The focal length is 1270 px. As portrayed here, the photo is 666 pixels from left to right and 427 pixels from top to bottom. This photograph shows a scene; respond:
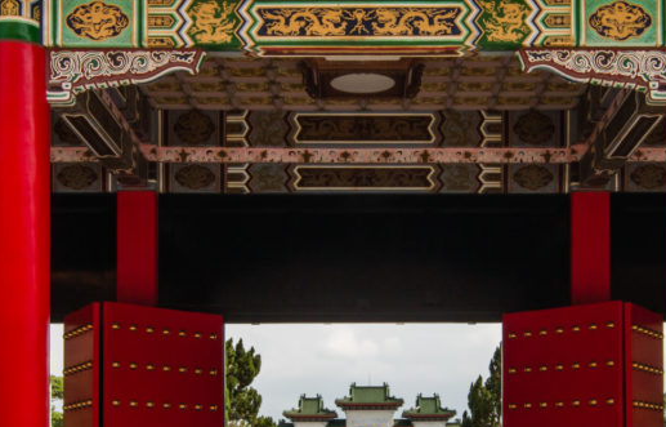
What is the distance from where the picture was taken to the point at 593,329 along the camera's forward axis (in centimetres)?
1199

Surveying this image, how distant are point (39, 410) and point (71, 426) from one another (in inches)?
152

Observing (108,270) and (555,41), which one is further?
(108,270)

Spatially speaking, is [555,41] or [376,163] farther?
[376,163]

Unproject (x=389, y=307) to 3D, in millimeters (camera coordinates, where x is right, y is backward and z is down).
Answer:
(611, -13596, 1012)

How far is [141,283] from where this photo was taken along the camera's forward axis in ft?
42.4

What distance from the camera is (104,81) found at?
29.3 ft

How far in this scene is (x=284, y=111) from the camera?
13240mm

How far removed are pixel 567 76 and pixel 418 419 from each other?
2418 inches

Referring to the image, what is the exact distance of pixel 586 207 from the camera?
42.9 feet

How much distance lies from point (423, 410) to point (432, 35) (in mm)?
61646

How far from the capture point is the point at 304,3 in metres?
8.82

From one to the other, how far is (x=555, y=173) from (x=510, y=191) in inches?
20.3

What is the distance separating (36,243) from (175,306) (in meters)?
4.89

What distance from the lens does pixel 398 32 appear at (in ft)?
28.9

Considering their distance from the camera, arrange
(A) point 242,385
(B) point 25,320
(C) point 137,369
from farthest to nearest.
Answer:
(A) point 242,385
(C) point 137,369
(B) point 25,320

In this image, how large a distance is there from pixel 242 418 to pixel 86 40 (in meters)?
32.3

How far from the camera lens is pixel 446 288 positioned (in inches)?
533

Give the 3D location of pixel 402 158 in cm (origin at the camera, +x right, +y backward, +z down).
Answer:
(73, -1333, -58)

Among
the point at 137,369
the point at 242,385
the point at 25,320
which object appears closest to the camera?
the point at 25,320

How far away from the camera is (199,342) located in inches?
495

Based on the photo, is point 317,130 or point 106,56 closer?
point 106,56

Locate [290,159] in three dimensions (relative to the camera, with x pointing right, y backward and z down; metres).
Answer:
(-0.44, -13.24, -0.56)
